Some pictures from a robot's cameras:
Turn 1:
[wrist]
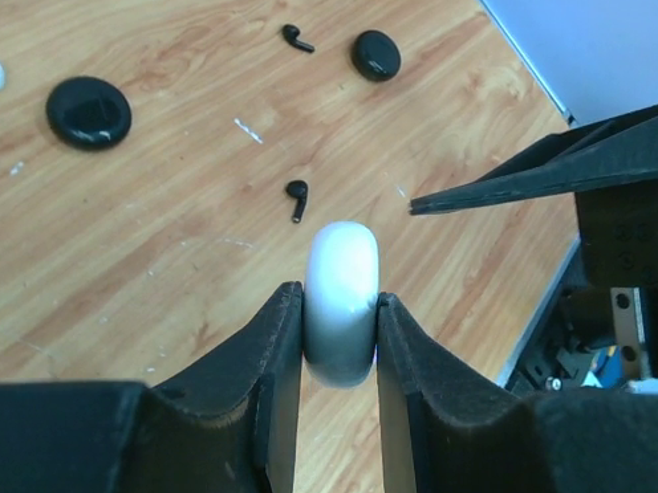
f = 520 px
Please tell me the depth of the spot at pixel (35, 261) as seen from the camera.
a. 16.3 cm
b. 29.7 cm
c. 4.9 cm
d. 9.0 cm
b. 29.7 cm

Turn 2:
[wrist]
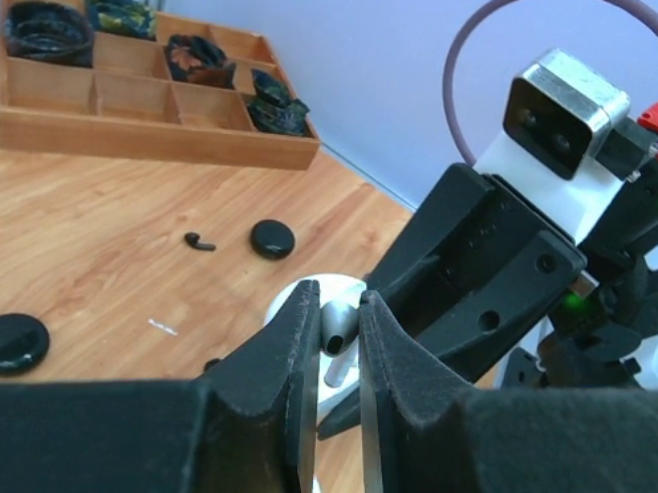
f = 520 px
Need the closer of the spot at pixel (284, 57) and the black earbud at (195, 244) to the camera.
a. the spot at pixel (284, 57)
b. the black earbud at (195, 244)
b. the black earbud at (195, 244)

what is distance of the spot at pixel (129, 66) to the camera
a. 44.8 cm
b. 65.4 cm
b. 65.4 cm

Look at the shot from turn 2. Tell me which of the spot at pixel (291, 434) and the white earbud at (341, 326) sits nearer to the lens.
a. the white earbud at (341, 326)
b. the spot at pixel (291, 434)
b. the spot at pixel (291, 434)

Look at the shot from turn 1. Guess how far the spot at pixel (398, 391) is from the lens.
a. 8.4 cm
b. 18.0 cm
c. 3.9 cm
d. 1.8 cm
a. 8.4 cm

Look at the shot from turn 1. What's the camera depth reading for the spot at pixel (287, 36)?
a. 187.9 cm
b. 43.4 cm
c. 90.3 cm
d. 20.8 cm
b. 43.4 cm

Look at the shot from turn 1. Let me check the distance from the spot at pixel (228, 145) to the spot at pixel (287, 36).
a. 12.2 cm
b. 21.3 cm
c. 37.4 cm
a. 12.2 cm

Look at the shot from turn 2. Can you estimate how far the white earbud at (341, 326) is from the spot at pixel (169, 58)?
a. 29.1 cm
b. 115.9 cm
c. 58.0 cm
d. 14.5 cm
c. 58.0 cm

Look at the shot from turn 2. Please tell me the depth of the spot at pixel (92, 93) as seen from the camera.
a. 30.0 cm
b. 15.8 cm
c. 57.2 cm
c. 57.2 cm

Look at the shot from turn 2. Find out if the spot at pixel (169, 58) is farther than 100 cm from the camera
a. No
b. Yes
a. No

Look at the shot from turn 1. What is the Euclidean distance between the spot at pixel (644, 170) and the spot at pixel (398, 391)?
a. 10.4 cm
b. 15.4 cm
a. 10.4 cm

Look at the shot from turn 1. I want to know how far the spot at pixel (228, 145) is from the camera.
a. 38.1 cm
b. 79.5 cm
a. 38.1 cm

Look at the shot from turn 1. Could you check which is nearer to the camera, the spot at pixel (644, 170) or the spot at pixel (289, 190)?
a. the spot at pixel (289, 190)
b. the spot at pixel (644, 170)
b. the spot at pixel (644, 170)

